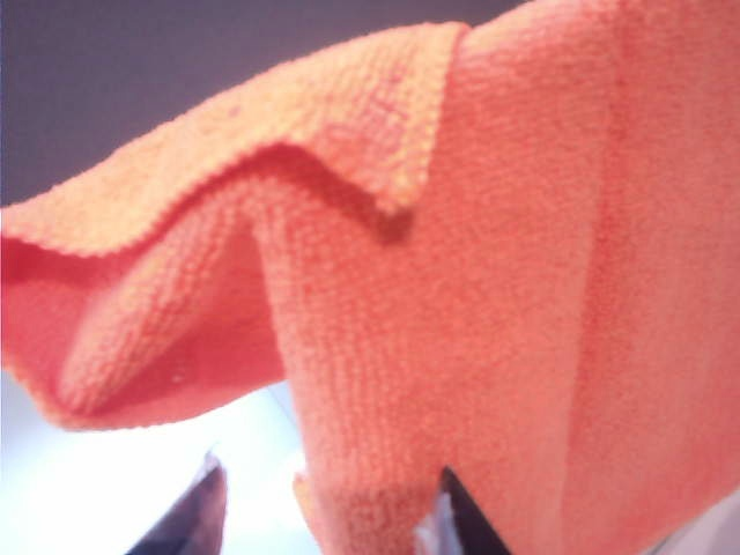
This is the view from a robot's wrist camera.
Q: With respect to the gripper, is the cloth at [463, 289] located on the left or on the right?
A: right
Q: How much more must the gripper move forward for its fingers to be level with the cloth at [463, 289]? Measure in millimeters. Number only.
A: 17
